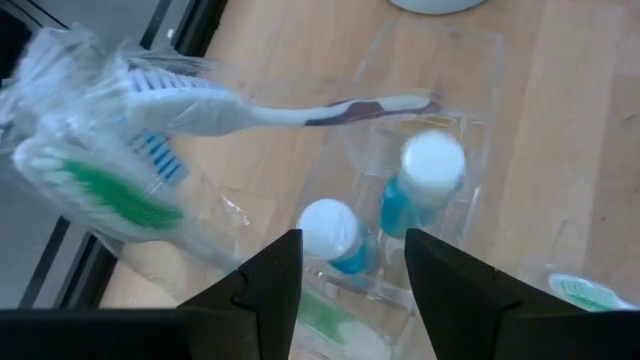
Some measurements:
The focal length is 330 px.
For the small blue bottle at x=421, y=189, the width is 2 centimeters.
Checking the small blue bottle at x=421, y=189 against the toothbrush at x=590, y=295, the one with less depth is the small blue bottle.
